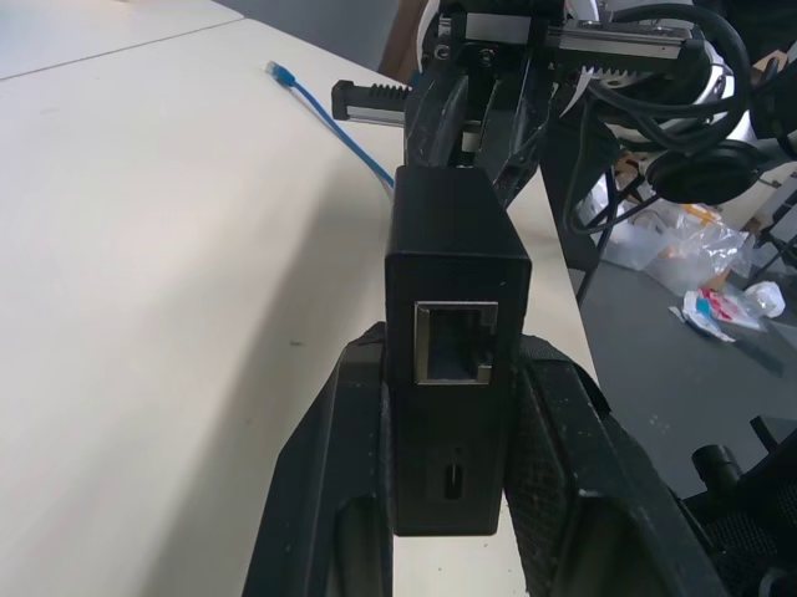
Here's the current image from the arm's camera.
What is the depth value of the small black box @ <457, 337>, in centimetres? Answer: 7.2 cm.
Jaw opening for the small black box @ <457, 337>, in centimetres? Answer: 1.9 cm.
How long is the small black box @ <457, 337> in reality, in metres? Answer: 0.071 m.
